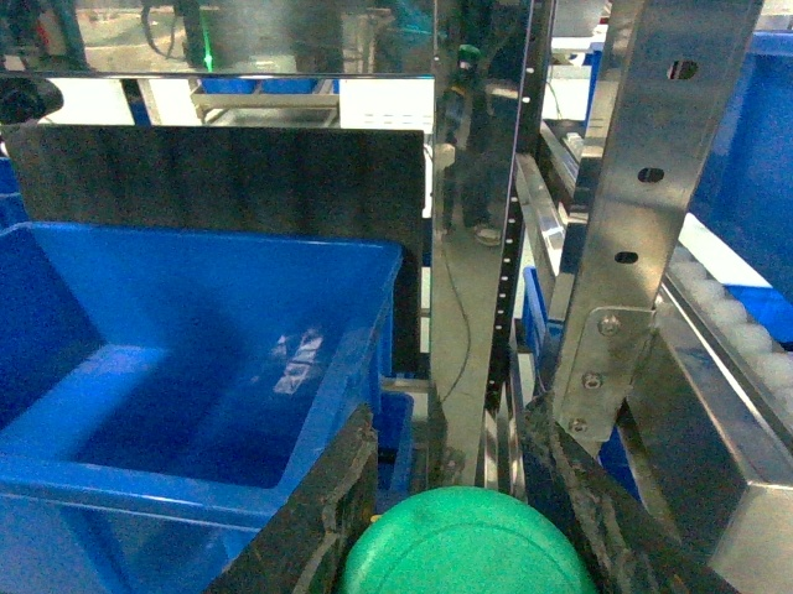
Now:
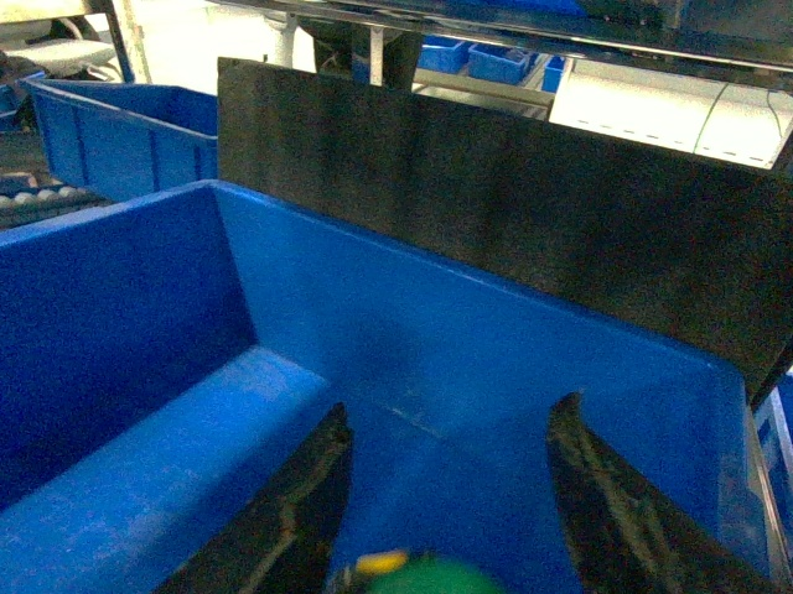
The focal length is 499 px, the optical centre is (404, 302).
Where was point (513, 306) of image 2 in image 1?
[269, 248]
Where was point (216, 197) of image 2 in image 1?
[32, 234]
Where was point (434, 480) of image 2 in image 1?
[258, 383]
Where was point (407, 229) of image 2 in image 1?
[188, 219]
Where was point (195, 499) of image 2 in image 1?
[80, 444]
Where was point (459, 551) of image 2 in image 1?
[280, 414]
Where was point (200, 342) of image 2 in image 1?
[52, 353]
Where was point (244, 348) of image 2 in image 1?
[93, 348]
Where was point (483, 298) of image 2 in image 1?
[250, 249]
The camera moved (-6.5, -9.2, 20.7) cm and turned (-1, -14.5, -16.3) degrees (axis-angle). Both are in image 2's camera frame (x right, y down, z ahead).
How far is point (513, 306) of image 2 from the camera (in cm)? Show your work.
Same point in image 1: (269, 248)
Lens distortion: small
Without the rotation = (269, 248) rotated by (1, 14.5, 16.3) degrees = (418, 224)
Parallax in x = 418 − 513 = -95 px
Pixels from centre = 418 − 404 = 14 px
Depth = (focal length × move right − pixels from centre × move ahead) ÷ parallax = (499 × (-6.5) − 14 × 20.7) ÷ (-95) = (-3243.5 − 289.8) ÷ (-95) = -3533.3 ÷ (-95) = 37.2 cm
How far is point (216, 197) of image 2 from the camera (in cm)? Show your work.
Same point in image 1: (32, 234)
Lens distortion: small
Without the rotation = (32, 234) rotated by (1, 14.5, 16.3) degrees = (227, 162)
Parallax in y = 162 − 197 = -35 px
Pixels from centre = 162 − 302 = -140 px
Depth = (focal length × move down − pixels from centre × move ahead) ÷ parallax = (499 × (-9.2) − (-140) × 20.7) ÷ (-35) = (-4590.8 − (-2898)) ÷ (-35) = -1692.8 ÷ (-35) = 48.4 cm
